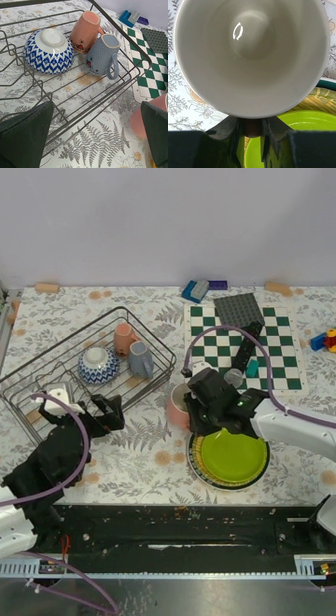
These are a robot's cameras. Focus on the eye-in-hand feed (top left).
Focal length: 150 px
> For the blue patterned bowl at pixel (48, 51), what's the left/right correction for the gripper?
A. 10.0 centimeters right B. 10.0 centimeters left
B. 10.0 centimeters left
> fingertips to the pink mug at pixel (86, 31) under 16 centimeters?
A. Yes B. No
B. No
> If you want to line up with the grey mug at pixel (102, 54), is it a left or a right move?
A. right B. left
A. right
